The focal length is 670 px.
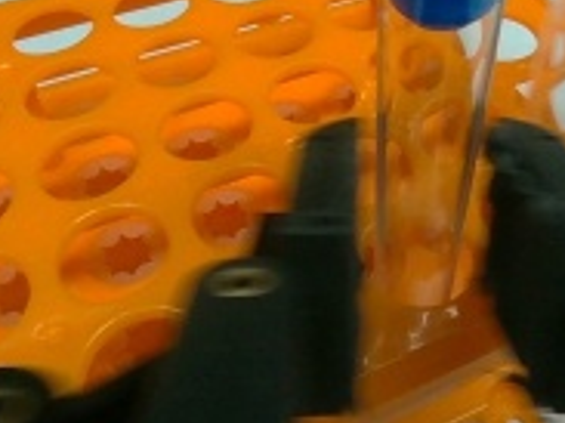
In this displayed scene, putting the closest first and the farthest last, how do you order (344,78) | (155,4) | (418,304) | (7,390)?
(7,390)
(418,304)
(344,78)
(155,4)

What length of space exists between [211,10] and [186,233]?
0.064 metres

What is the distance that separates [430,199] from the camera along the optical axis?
79mm

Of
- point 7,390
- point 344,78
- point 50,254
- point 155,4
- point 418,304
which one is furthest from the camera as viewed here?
point 155,4

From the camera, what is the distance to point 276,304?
0.070 metres

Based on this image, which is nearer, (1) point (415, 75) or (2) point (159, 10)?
(1) point (415, 75)

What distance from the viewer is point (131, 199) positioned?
124mm

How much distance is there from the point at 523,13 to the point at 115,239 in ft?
0.341

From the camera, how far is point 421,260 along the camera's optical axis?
86 mm

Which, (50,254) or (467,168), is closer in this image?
(467,168)

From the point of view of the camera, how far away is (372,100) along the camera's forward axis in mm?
131

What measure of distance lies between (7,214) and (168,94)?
0.125ft

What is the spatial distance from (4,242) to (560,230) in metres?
0.092

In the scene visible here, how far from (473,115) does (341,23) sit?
0.089m

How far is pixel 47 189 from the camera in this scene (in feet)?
0.422

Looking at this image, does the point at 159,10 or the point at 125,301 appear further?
the point at 159,10

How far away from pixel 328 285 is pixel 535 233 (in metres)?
0.024

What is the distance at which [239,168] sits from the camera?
0.126 m

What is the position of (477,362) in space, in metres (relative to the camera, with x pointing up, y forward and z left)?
(-0.020, 0.090, -0.026)

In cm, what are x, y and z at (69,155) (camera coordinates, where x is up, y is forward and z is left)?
(1.1, 13.4, 4.0)

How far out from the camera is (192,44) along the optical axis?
0.151m

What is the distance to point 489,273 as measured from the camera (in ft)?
0.287

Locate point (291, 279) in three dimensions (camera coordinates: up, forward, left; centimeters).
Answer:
(-0.7, 7.5, -0.1)
